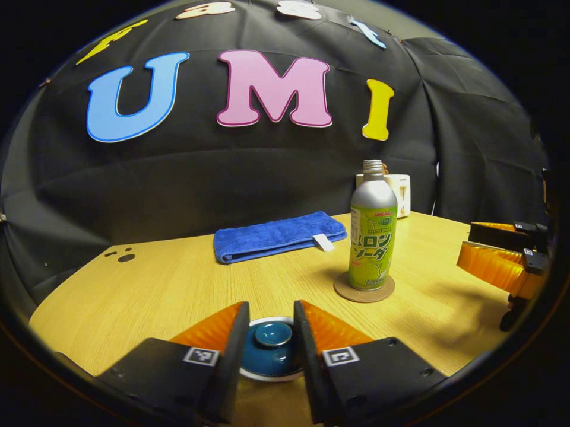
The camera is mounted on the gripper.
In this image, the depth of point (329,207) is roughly 71 cm.
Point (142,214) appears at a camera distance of 45 cm.
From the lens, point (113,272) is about 28 cm away.
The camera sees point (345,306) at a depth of 21 cm.
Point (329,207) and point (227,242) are 43 cm apart.
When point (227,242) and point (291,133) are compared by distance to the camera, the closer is point (227,242).
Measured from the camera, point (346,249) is 40 cm away.
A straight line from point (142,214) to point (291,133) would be 53 cm long.
